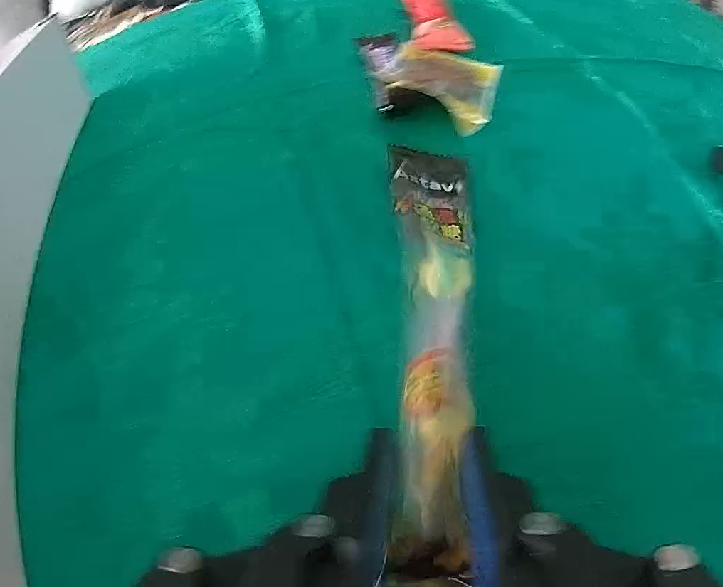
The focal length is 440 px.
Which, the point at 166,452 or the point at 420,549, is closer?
the point at 420,549

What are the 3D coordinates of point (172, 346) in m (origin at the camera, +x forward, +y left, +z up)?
(0.178, 0.083, -0.021)

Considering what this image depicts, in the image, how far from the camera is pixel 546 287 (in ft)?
0.581

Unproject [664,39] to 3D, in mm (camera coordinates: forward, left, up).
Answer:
(345, -322, 300)

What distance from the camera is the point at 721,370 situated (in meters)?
0.146

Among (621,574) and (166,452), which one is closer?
(621,574)

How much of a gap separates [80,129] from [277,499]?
1.112ft

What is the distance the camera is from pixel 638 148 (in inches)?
9.03

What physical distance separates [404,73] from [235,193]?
124mm

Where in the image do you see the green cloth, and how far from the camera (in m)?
[205, 282], 0.195 m

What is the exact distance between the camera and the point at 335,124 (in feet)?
0.821

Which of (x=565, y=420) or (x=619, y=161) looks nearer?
(x=565, y=420)

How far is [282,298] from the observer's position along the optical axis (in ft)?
0.608

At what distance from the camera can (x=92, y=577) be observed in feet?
0.408

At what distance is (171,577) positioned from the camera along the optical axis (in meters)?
0.061

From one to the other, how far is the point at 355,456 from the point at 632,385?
0.113 metres

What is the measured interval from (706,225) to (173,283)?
0.287 m

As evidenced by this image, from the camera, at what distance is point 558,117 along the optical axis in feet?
0.809

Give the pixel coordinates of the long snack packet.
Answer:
[434,295]
